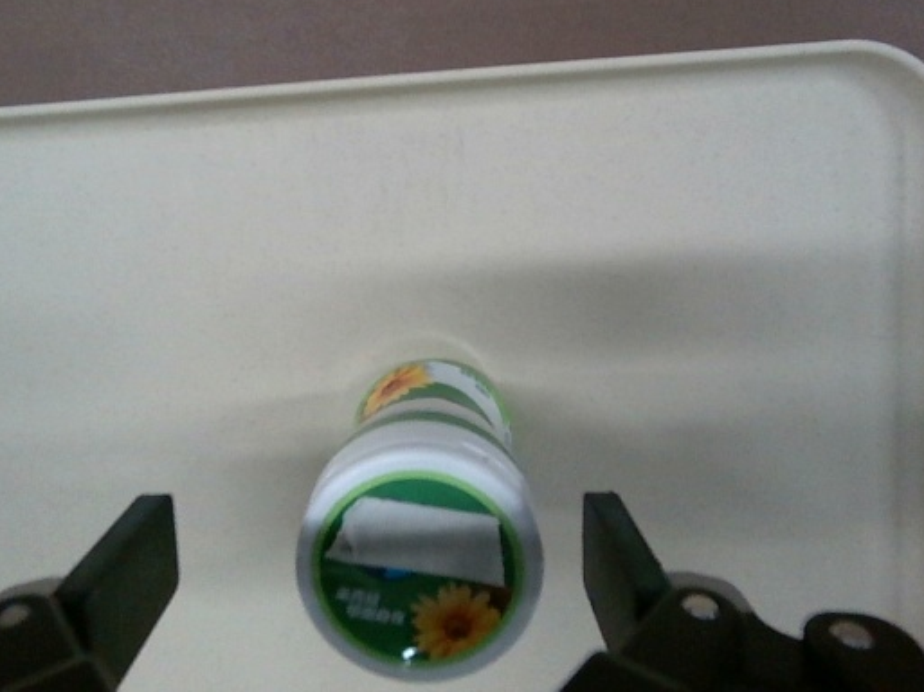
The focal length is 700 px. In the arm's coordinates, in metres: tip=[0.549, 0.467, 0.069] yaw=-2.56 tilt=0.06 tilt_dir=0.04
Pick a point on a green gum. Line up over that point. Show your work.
Green gum: at (420, 546)
Where the gripper would land: (382, 498)
Offset right in the image ≈ 0.009 m
Offset up in the image ≈ -0.006 m
Image right, in the arm's axes = (cos(yaw), sin(yaw)) = (cos(-2.56), sin(-2.56)) = (-0.836, -0.549)
Image up, in the arm's axes = (-sin(yaw), cos(yaw)) = (0.549, -0.836)
Move = offset right * image right + offset up * image up = 0.009 * (-0.836, -0.549) + (-0.006) * (0.549, -0.836) = (-0.011, 0.000) m
New position = tip + move = (0.549, 0.467) + (-0.011, 0.000) = (0.538, 0.467) m
Distance to move = sqrt((-0.011)^2 + 0.000^2) = 0.011 m
Lined up before the move (within 0.02 m)? 0.011 < 0.02, so yes
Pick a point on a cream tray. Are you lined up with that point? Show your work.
Cream tray: at (112, 278)
Where the gripper would land: (382, 498)
Offset right in the image ≈ -0.099 m
Offset up in the image ≈ 0.042 m
Image right, in the arm's axes = (cos(yaw), sin(yaw)) = (cos(-2.56), sin(-2.56)) = (-0.836, -0.549)
Image up, in the arm's axes = (-sin(yaw), cos(yaw)) = (0.549, -0.836)
Move = offset right * image right + offset up * image up = -0.099 * (-0.836, -0.549) + 0.042 * (0.549, -0.836) = (0.106, 0.019) m
New position = tip + move = (0.549, 0.467) + (0.106, 0.019) = (0.655, 0.486) m
Distance to move = sqrt(0.106^2 + 0.019^2) = 0.108 m
Lined up (within 0.02 m)? 0.108 >= 0.02, so no
